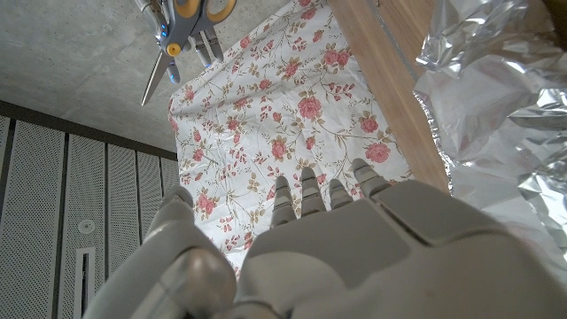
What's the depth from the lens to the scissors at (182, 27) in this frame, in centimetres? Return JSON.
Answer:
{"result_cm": 23.7}
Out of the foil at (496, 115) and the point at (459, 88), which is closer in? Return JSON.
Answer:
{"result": "foil at (496, 115)"}
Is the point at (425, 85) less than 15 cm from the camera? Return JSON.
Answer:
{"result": false}
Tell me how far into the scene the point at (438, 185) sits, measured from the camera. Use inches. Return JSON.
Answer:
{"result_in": 16.1}
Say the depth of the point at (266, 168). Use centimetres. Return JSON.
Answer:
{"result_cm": 73.9}
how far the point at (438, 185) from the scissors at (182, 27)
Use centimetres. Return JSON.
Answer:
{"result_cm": 51.7}
